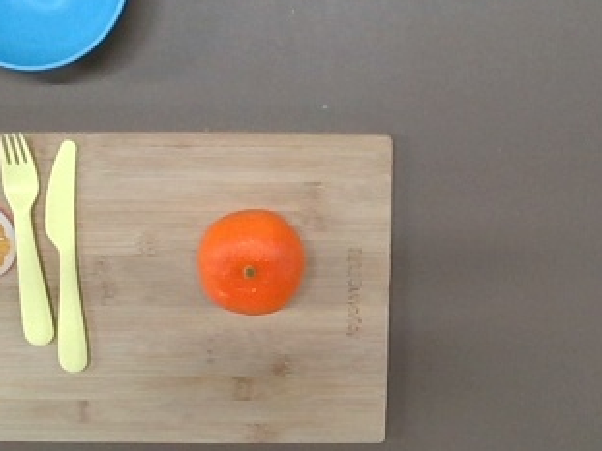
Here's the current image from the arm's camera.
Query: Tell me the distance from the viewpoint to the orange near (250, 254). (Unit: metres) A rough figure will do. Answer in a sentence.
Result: The estimated depth of the orange near (250, 254) from the camera is 0.50 metres.
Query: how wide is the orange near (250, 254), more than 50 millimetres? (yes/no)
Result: Yes.
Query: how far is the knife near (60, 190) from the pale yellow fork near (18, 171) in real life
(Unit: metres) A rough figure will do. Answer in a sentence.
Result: Measured point to point, the pale yellow fork near (18, 171) and the knife near (60, 190) are 0.03 metres apart.
